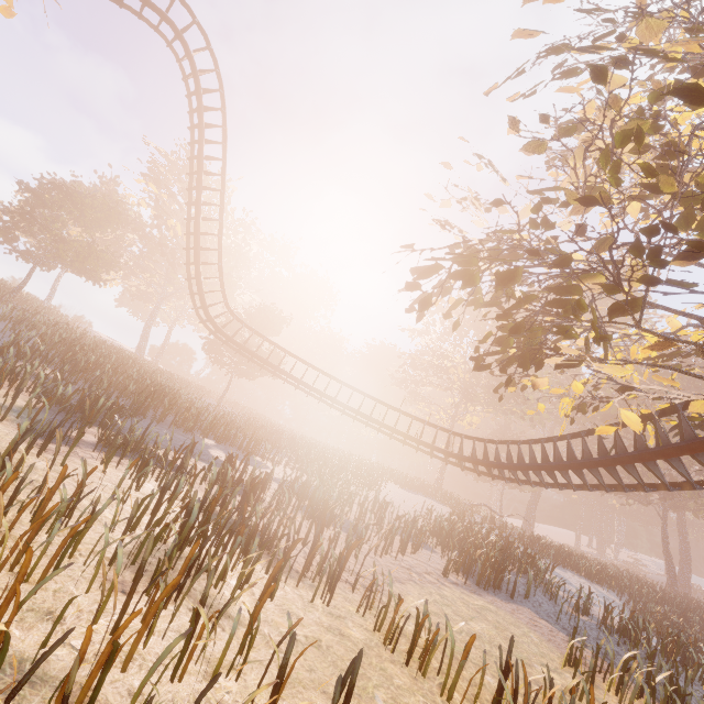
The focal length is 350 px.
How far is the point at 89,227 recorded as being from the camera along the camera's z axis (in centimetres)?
3123

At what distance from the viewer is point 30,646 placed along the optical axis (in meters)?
3.68

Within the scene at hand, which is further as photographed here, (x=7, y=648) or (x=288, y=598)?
(x=288, y=598)

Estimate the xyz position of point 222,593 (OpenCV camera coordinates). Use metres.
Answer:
(-2.16, 4.04, 5.89)

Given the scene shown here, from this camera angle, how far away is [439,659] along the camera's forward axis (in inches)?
264

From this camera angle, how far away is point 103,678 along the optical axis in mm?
3270

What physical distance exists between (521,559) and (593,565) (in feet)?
53.6

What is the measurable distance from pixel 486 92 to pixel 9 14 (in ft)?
38.7

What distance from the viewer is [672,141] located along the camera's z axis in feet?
21.4

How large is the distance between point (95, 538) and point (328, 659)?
14.0 feet

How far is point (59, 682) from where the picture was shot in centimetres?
312

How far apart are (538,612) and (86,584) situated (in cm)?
1368

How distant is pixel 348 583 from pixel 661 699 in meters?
7.42

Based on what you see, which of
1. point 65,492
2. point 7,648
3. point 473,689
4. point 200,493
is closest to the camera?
point 7,648

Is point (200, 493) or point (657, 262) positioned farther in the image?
point (200, 493)

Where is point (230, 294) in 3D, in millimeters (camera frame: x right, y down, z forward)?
(-15938, -7573, 46156)

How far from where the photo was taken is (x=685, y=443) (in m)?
9.09

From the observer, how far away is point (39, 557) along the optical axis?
4480mm

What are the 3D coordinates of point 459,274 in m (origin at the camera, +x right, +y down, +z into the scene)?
(2.39, -1.73, 7.84)

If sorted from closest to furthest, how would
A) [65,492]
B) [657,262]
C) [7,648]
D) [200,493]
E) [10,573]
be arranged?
[7,648]
[10,573]
[657,262]
[65,492]
[200,493]

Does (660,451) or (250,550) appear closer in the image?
(250,550)

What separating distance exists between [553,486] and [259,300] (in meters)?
40.3

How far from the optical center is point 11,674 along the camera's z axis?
3336 millimetres
